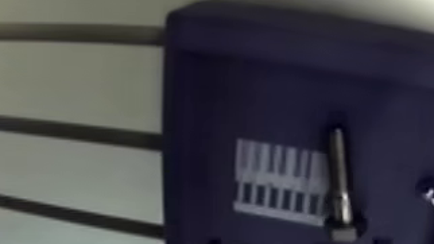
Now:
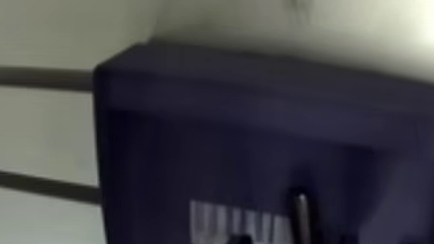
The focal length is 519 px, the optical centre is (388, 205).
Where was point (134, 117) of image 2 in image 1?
[192, 63]
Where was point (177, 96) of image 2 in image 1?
[239, 38]
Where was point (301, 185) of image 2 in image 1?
[337, 122]
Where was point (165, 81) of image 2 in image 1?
[230, 25]
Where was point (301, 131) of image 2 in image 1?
[343, 67]
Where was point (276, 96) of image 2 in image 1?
[325, 38]
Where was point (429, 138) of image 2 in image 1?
out of view
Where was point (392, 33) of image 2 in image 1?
out of view
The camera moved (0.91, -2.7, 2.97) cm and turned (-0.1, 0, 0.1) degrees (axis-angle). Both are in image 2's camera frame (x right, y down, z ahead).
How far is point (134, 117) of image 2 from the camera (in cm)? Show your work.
In image 1: (192, 63)
Lens distortion: too large to triangulate
Depth ≈ 16.0 cm
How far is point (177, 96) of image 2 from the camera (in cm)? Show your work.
In image 1: (239, 38)
Lens distortion: too large to triangulate
Depth ≈ 13.8 cm
